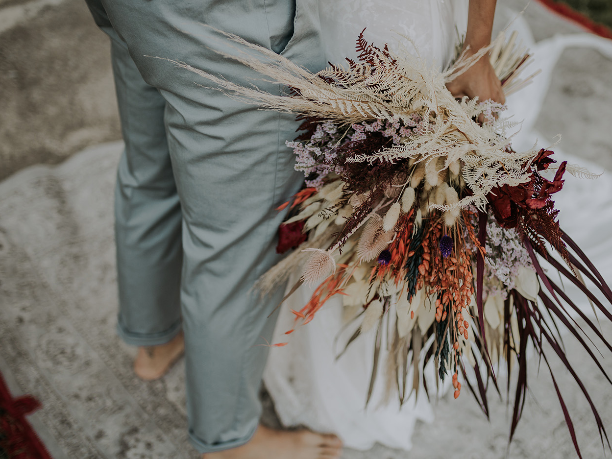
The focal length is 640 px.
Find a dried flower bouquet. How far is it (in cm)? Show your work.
Position in the image: (430, 221)
Opposite edges: (235, 37), (603, 436)
Size in the image = √((603 − 235)² + (436 − 37)²) = 543 px
True size ≈ 73.4 cm
Distance from the camera = focal length × true size / size in the image = 640 × 73.4 / 543 = 86.5 cm
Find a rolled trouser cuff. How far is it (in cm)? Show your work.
Position in the image: (222, 444)
Opposite edges: (193, 446), (254, 436)
Size in the image = √((254 − 193)² + (446 − 436)²) = 62 px
True size ≈ 10.9 cm
Distance from the camera = focal length × true size / size in the image = 640 × 10.9 / 62 = 112.5 cm
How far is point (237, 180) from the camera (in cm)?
89.0
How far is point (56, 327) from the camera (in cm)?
140.8
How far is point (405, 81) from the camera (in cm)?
82.4
